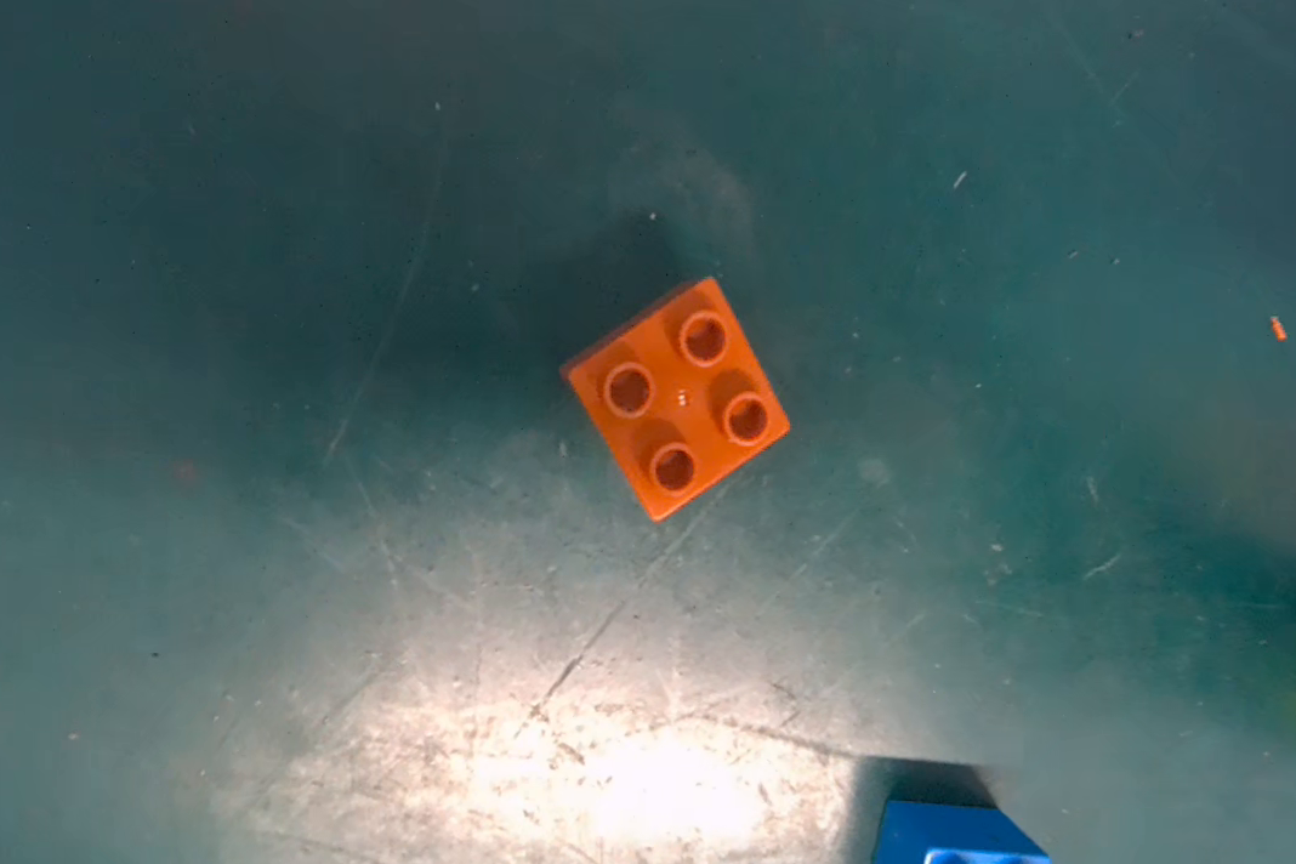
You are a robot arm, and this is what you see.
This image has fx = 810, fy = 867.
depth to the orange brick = 15 cm
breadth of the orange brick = 3 cm
